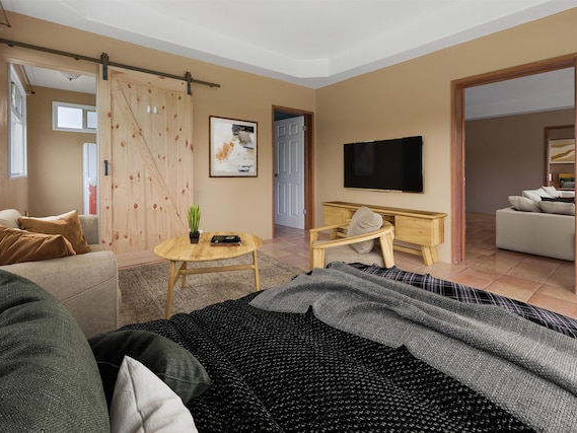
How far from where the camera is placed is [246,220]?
17.2ft

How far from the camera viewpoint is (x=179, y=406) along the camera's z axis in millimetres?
596

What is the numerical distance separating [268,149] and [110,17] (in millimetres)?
2633

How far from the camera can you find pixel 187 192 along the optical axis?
4.49 metres

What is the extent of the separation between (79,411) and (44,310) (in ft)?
1.16

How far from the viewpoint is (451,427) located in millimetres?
687

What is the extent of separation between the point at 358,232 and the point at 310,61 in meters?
3.45

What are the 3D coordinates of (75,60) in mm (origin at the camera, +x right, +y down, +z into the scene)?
(-2353, -1727, 3719)

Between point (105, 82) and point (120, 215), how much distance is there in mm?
1532

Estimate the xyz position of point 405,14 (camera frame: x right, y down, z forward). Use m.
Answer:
(1.35, -2.34, 3.81)

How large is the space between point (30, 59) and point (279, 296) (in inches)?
152

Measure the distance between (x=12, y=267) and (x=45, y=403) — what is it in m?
1.64

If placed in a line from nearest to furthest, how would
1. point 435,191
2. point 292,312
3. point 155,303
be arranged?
point 292,312, point 155,303, point 435,191

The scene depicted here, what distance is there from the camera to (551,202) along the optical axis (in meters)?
4.19

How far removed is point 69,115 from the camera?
20.3 ft

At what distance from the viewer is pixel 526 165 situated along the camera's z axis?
8151 millimetres

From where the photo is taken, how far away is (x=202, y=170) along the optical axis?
15.6 feet

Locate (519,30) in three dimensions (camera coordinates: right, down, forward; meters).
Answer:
(2.40, -1.92, 3.38)

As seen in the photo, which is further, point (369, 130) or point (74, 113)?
point (74, 113)

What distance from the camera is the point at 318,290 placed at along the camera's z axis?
148 centimetres

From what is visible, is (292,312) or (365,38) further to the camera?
(365,38)

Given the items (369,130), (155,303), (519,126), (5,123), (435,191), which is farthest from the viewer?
(519,126)

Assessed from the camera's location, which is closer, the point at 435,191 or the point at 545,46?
the point at 545,46
